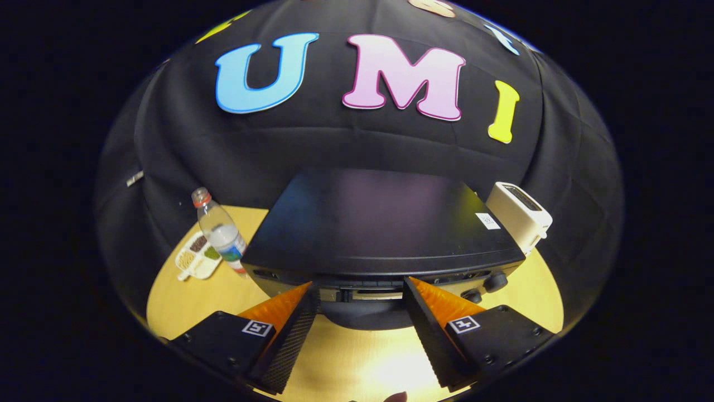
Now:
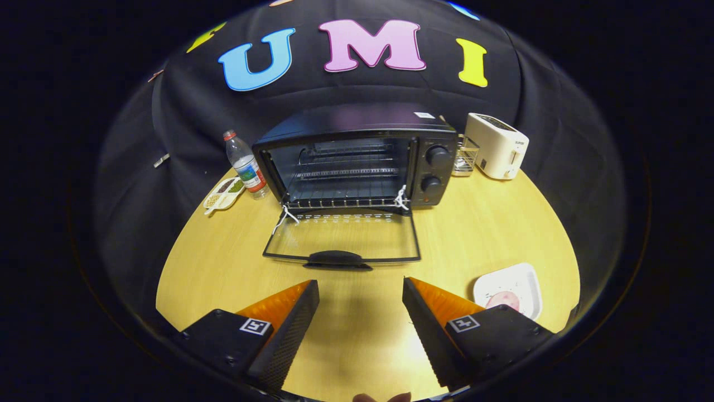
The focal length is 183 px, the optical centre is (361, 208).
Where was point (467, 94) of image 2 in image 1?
[490, 152]
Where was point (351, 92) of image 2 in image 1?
[368, 140]
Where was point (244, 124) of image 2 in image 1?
[228, 157]
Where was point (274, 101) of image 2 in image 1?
[269, 135]
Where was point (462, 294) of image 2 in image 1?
hidden
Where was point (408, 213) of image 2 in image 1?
hidden
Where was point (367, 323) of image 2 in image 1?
out of view
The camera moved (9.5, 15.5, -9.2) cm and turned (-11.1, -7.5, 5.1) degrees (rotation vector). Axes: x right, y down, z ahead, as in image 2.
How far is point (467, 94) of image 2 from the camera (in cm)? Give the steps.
In image 1: (490, 152)
Lens distortion: too large to triangulate
Estimated depth ≈ 50.8 cm
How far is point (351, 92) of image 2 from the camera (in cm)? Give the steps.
In image 1: (368, 140)
Lens distortion: too large to triangulate
Estimated depth ≈ 52.9 cm
